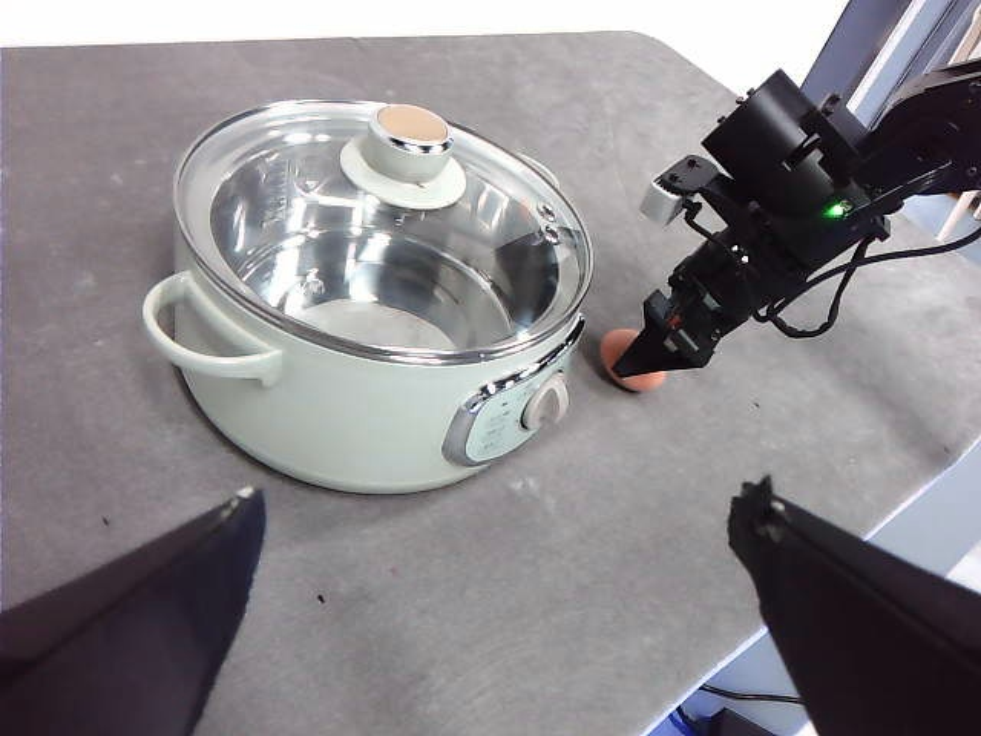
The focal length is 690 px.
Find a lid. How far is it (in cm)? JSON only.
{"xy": [383, 233], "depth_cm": 51.2}
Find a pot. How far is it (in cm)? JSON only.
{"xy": [376, 290], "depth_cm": 53.7}
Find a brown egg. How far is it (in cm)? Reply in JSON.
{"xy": [615, 344], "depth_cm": 56.4}
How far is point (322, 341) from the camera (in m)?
0.329
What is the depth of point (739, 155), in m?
0.420
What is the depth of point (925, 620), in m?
0.083
